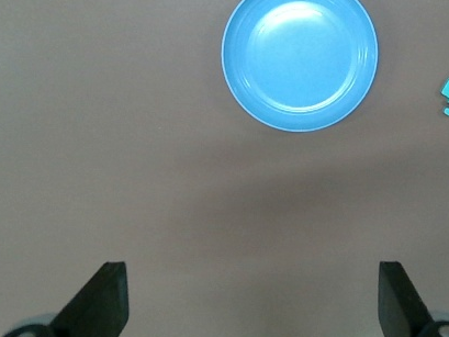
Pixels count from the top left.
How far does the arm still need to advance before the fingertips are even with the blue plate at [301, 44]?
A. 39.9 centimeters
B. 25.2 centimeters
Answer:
A. 39.9 centimeters
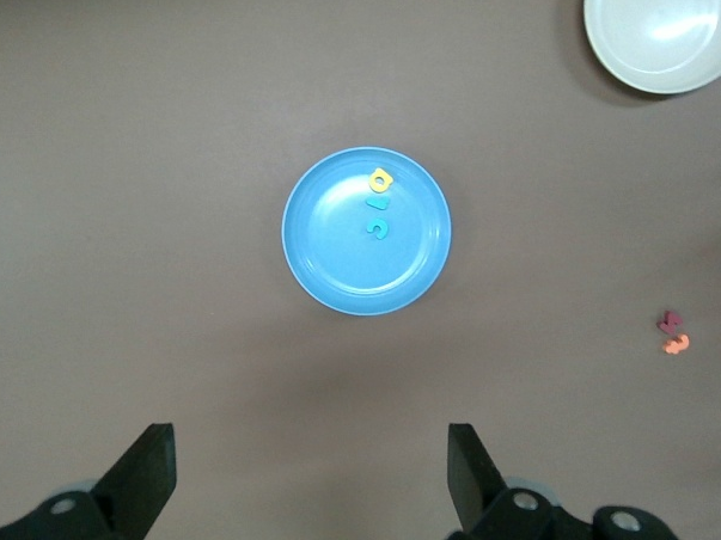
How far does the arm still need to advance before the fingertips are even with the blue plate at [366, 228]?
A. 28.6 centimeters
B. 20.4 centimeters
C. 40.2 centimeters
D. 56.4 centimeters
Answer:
C. 40.2 centimeters
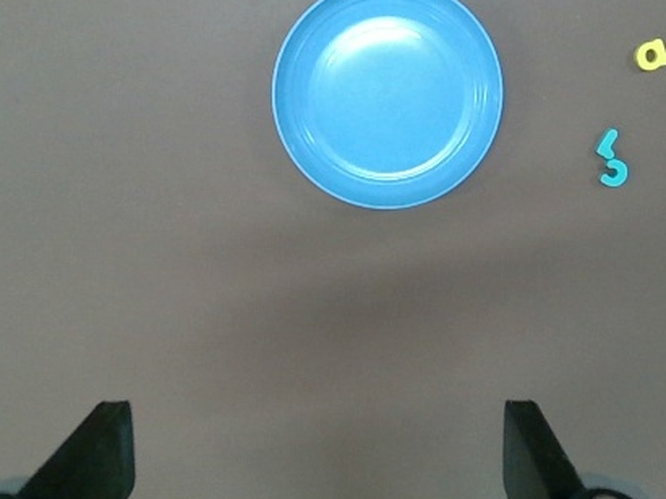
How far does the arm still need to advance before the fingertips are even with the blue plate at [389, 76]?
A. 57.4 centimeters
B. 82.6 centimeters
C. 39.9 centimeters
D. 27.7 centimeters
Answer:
C. 39.9 centimeters
